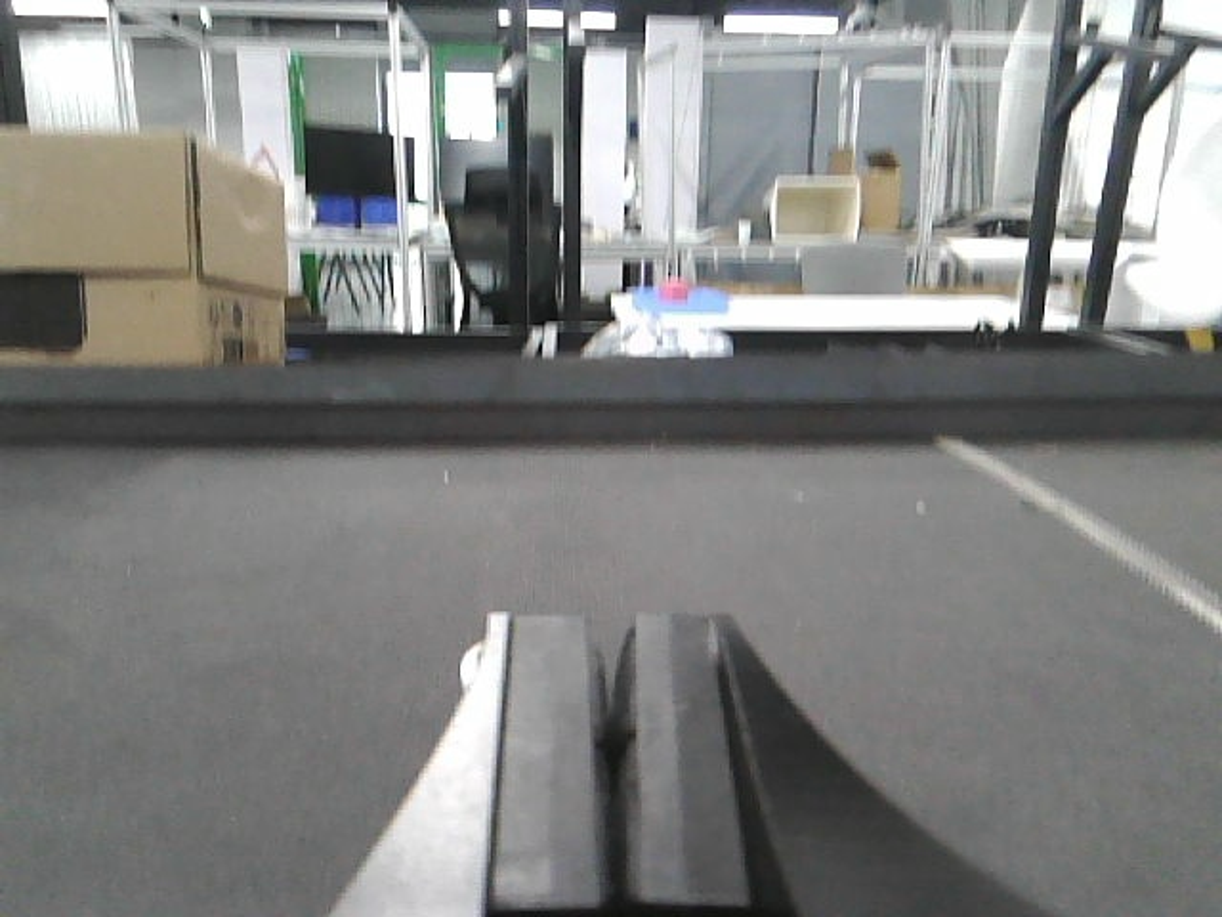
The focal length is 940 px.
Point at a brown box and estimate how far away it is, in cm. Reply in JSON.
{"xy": [96, 205], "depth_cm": 91.3}
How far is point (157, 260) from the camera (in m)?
0.928
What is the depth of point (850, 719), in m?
0.467
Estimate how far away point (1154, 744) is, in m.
0.443
